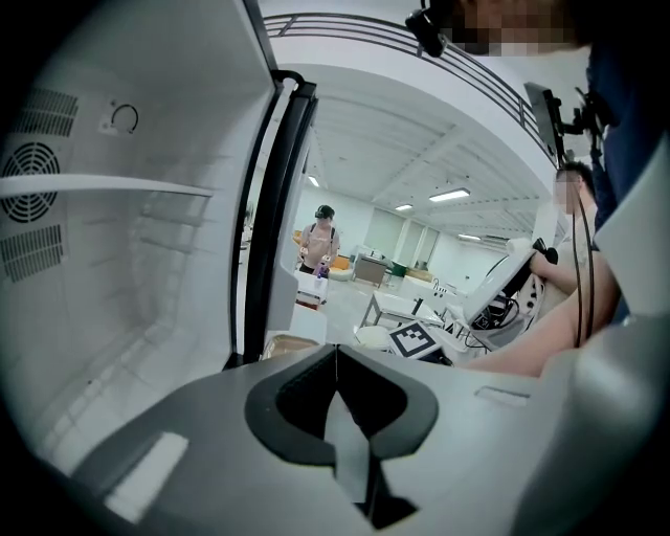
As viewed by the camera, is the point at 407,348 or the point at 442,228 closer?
the point at 407,348

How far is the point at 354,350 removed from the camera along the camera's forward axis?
3.79 inches

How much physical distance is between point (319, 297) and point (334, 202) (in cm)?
383.8

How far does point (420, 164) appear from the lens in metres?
2.181

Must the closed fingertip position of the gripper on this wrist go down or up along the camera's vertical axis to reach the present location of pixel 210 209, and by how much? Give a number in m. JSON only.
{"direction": "up", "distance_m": 0.124}

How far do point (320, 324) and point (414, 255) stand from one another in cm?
464.9

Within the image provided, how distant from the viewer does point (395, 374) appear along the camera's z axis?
0.064m

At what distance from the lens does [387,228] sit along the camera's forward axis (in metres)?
4.412

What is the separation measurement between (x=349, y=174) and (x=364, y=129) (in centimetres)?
196.1

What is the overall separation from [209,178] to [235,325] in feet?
0.722

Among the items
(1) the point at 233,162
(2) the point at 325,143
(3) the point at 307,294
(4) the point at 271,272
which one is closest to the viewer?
(1) the point at 233,162

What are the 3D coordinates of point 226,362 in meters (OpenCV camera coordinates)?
(-0.181, 0.163, 0.212)

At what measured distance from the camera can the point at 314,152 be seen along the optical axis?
3161 mm

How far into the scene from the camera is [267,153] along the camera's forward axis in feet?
0.547

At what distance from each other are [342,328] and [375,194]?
12.242ft

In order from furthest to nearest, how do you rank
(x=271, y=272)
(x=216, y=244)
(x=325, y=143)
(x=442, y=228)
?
(x=442, y=228) > (x=325, y=143) > (x=271, y=272) > (x=216, y=244)

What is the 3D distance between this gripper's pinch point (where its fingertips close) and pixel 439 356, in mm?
174

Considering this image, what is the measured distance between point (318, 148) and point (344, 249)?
2717mm

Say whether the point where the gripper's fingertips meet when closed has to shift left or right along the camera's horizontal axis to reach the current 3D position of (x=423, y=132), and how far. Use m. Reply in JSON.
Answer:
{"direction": "right", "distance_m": 1.164}

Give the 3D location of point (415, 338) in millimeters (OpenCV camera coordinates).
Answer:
(117, 104, 202)

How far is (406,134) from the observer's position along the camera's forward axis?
1.720 meters

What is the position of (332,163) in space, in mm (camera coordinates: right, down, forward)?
(-45, -2631, 3621)

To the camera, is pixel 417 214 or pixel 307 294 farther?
pixel 417 214

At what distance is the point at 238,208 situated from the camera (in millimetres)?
171

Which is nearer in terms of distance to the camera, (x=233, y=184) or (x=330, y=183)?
(x=233, y=184)

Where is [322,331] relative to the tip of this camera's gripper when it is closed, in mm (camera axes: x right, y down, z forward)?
(-42, 141, 344)

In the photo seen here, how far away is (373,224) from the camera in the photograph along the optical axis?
14.591ft
